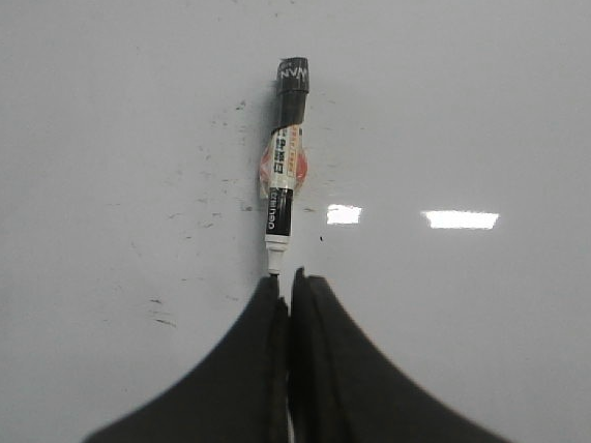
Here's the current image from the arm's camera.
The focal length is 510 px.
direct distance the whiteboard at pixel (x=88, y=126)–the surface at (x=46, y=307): 11.8 centimetres
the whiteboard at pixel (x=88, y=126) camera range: 32.8 centimetres
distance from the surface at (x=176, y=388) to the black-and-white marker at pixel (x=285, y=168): 23.8 centimetres
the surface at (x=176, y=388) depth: 7.0 centimetres
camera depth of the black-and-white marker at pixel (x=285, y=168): 30.1 centimetres
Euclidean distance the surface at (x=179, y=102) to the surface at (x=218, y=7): 6.9 centimetres
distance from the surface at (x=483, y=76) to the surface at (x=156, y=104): 21.4 centimetres
